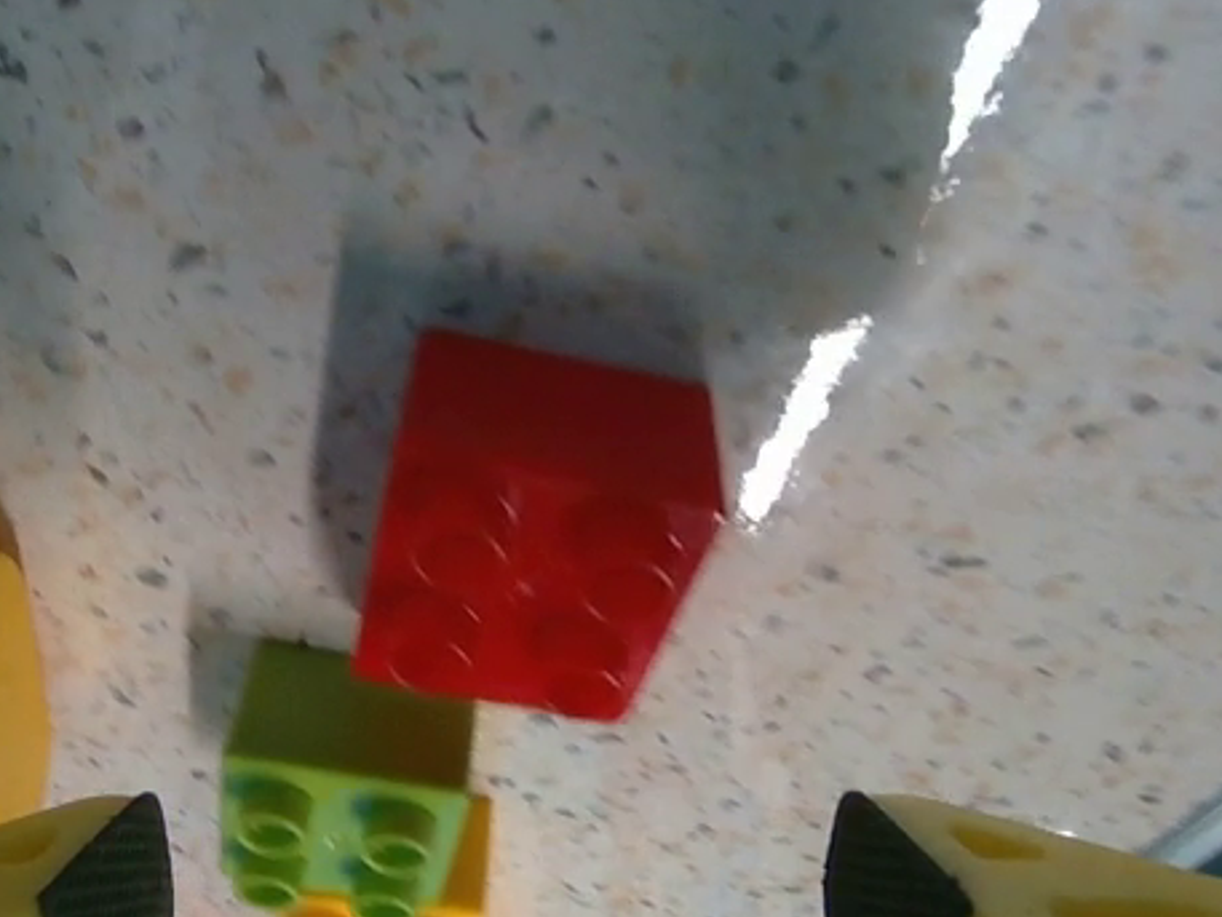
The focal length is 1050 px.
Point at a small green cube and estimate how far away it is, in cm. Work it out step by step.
Position in the image: (346, 768)
Opposite edges: (224, 766), (466, 814)
Size in the image = √((466 − 224)² + (814 − 766)²) = 247 px
Real size ≈ 3.1 cm
Depth = focal length × real size / size in the image = 1050 × 3.1 / 247 = 13.2 cm
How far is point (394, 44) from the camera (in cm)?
8.9
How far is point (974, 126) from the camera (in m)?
0.09
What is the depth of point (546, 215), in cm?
9.8
